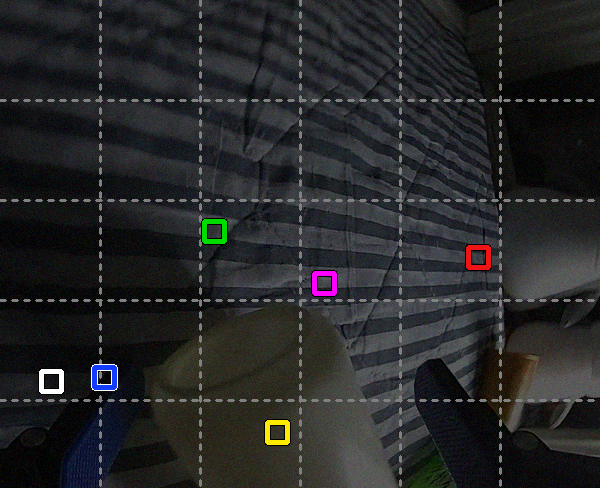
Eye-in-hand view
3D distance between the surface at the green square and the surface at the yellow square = 95 mm
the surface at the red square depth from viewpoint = 402 mm
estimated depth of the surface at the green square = 161 mm
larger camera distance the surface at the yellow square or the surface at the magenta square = the surface at the magenta square
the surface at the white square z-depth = 103 mm
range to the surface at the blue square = 94 mm
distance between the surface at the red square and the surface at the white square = 422 mm
